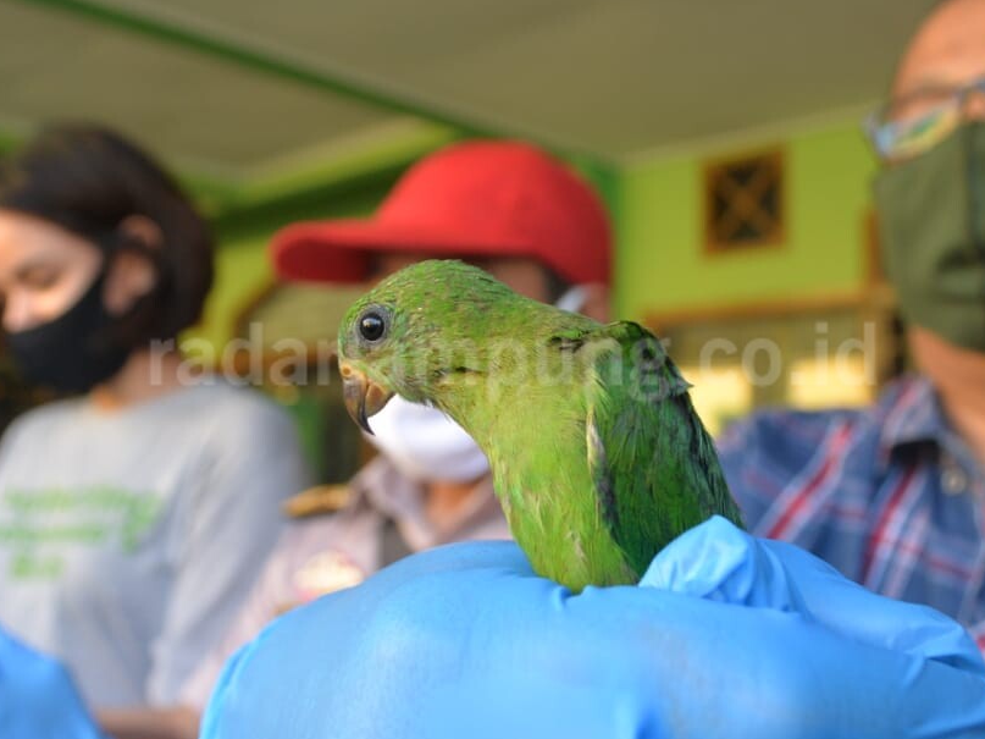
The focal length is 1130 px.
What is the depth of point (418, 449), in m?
0.69
